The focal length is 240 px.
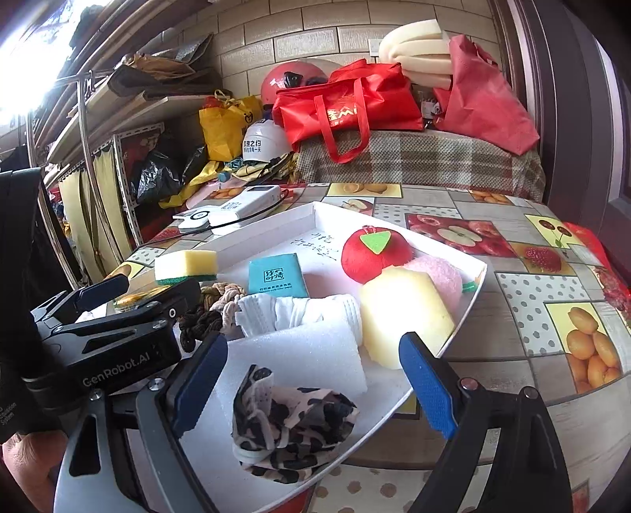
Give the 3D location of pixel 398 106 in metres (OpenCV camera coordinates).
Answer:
(0.220, -0.413, 0.496)

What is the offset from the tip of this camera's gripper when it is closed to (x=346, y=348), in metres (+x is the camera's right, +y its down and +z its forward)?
(0.018, 0.010, 0.005)

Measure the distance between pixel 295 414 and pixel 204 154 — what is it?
3.123 ft

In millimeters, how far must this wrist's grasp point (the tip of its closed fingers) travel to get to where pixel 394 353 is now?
55

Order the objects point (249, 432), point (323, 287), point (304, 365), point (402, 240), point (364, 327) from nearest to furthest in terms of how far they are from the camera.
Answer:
point (249, 432), point (304, 365), point (364, 327), point (402, 240), point (323, 287)

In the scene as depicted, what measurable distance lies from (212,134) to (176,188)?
0.254 m

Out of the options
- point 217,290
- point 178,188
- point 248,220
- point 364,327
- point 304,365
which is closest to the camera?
point 304,365

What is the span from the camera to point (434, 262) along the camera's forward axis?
184 mm

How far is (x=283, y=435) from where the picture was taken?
8.4cm

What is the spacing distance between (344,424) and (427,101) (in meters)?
0.851

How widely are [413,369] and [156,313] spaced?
0.435 ft

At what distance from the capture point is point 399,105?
0.495 meters

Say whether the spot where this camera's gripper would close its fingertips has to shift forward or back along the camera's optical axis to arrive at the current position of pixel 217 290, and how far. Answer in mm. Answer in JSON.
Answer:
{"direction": "forward", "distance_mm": 55}

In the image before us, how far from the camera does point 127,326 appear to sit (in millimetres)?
98

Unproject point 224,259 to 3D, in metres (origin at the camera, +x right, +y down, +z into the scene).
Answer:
(-0.105, -0.009, 0.278)

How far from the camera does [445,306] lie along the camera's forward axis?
13.2 centimetres

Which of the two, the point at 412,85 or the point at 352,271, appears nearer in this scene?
the point at 352,271

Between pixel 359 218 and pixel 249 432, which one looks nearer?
pixel 249 432

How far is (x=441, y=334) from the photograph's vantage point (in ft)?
0.415

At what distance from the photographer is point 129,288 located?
210mm

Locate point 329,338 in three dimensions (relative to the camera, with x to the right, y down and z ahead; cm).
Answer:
(1.0, 4.1, 13.6)

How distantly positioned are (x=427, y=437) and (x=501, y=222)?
1.242ft

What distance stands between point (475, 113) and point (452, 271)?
0.538 metres

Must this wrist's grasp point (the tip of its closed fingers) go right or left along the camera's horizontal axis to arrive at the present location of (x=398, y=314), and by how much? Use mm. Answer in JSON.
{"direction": "right", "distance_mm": 52}

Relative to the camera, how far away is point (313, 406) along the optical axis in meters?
0.097

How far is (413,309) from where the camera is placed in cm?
13.6

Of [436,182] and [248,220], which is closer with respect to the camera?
[248,220]
